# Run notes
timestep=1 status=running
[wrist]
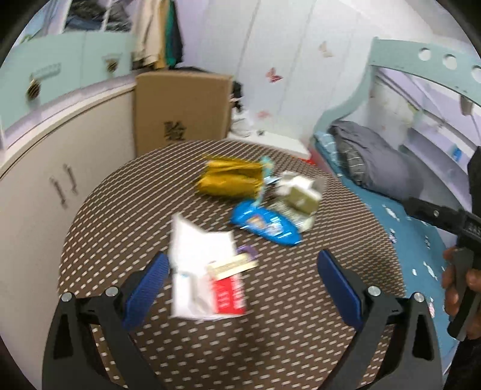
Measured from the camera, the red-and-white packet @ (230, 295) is 162 millimetres away.
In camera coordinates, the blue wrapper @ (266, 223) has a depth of 248 millimetres.
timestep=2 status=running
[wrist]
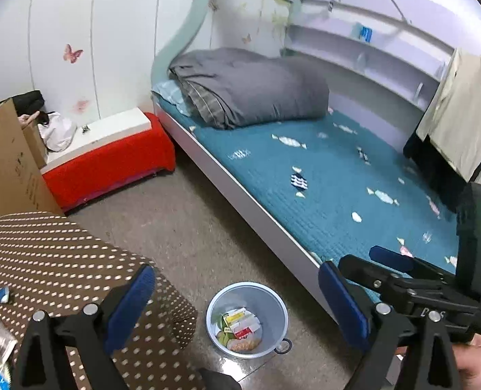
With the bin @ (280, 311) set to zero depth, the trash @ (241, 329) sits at 108 millimetres.
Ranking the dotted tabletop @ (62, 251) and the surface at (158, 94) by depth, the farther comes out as the surface at (158, 94).
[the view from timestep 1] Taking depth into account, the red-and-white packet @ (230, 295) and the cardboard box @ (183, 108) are 784 millimetres apart.
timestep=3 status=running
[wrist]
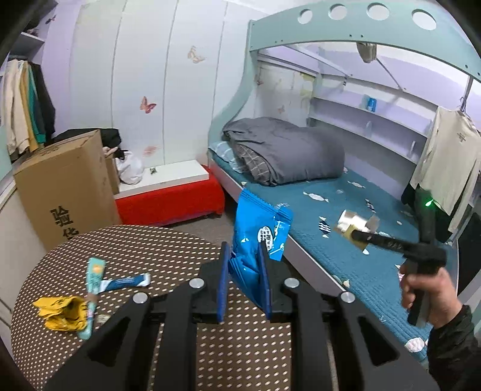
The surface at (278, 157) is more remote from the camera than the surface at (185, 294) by 1007 millimetres.
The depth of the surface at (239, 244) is 122 millimetres.
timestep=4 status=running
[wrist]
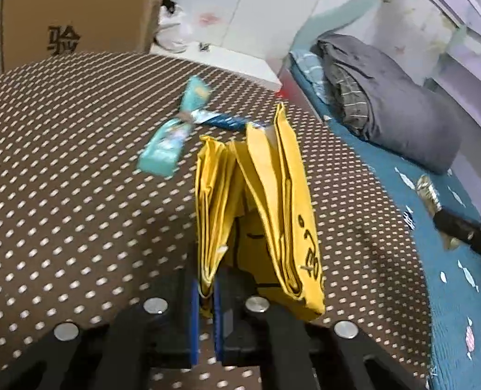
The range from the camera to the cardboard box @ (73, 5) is 537 millimetres.
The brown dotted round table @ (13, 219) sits 150 millimetres from the camera.
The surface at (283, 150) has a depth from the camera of 109 millimetres.
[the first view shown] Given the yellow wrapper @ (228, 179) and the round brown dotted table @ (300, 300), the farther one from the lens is the yellow wrapper.
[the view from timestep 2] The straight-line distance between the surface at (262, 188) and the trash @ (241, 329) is 550 millimetres.
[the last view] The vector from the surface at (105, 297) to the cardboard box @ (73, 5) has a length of 769 millimetres.
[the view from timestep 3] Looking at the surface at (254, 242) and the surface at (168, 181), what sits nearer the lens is the surface at (254, 242).
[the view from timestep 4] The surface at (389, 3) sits 1261 millimetres from the camera.
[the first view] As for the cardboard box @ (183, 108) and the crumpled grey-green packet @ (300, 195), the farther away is the cardboard box.
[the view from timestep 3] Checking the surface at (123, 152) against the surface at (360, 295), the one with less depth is the surface at (360, 295).
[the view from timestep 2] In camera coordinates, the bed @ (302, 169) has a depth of 813 millimetres.
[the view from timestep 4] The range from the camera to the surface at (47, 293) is 134 millimetres.
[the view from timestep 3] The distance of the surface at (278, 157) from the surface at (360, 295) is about 857 millimetres.
